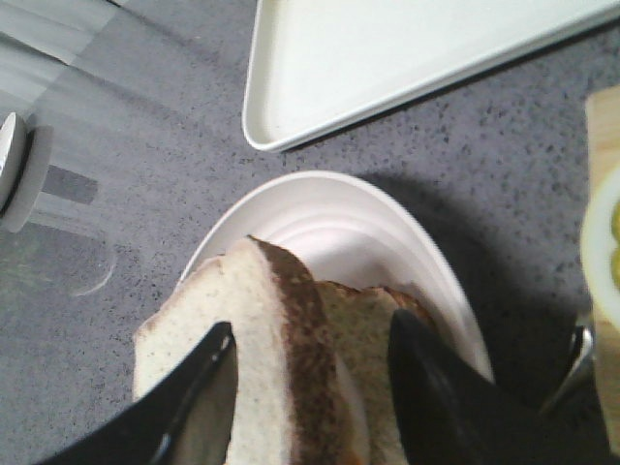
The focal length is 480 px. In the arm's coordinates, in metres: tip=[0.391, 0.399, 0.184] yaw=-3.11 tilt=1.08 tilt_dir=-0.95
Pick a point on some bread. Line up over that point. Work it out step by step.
Bread: pixel (294, 418)
Where the gripper would land: (454, 376)
Offset right in the image: about -0.016 m
Offset up in the image: about -0.013 m
Image right, in the arm's axes = (cos(yaw), sin(yaw)) = (cos(-3.11), sin(-3.11)) = (-1.000, -0.032)
Image up, in the arm's axes = (-sin(yaw), cos(yaw)) = (0.032, -1.000)
Move = offset right * image right + offset up * image up = -0.016 * (-1.000, -0.032) + (-0.013) * (0.032, -1.000) = (0.016, 0.014) m
Target = tip + move = (0.391, 0.399) + (0.016, 0.014) = (0.407, 0.413) m
Distance to move = sqrt(0.016^2 + 0.014^2) = 0.021 m
Lined up to begin with (within 0.02 m)? 0.021 >= 0.02, so no
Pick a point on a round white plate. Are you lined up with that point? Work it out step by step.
Round white plate: pixel (347, 230)
Where the gripper would land: (454, 376)
Offset right in the image: about -0.033 m
Offset up in the image: about 0.060 m
Image right, in the arm's axes = (cos(yaw), sin(yaw)) = (cos(-3.11), sin(-3.11)) = (-1.000, -0.032)
Image up, in the arm's axes = (-sin(yaw), cos(yaw)) = (0.032, -1.000)
Move = offset right * image right + offset up * image up = -0.033 * (-1.000, -0.032) + 0.060 * (0.032, -1.000) = (0.035, -0.059) m
Target = tip + move = (0.391, 0.399) + (0.035, -0.059) = (0.426, 0.340) m
Distance to move = sqrt(0.035^2 + (-0.059)^2) = 0.069 m
Lined up (within 0.02 m)? 0.069 >= 0.02, so no
